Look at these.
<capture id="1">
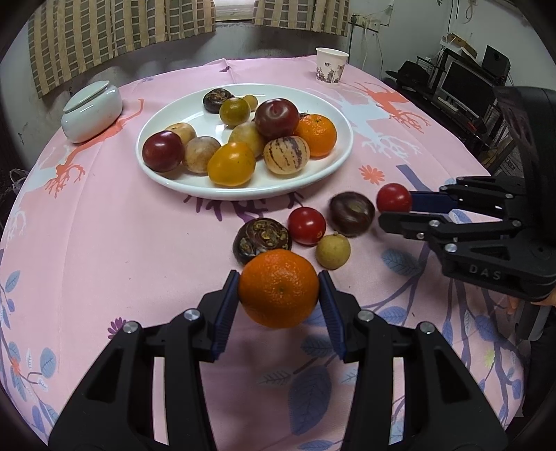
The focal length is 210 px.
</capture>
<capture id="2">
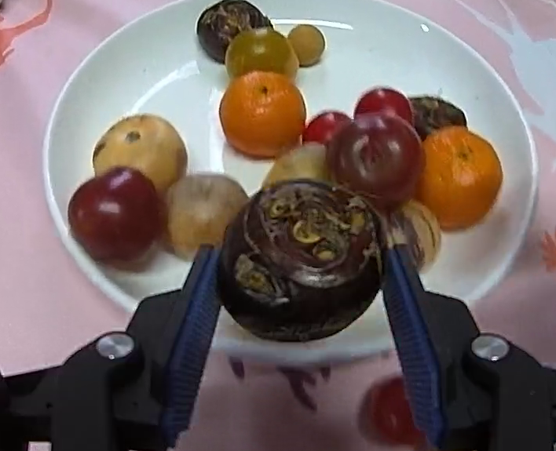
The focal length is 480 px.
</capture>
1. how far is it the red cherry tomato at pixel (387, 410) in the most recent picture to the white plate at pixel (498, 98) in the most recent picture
18.7 centimeters
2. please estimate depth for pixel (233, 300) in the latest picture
11.0 centimeters
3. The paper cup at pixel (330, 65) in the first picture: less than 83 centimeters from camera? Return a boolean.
True
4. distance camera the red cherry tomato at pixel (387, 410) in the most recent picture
17.4 centimeters
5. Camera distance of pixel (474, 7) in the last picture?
35.1 centimeters
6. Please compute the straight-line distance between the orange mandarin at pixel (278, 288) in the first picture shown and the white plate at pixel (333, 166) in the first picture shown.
12.1 centimeters
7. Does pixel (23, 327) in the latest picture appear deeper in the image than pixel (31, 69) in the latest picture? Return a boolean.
False
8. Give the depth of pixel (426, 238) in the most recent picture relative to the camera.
18.7 centimeters
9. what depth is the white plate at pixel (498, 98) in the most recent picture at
25.5 centimeters
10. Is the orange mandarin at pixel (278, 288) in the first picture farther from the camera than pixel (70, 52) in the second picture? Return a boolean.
False
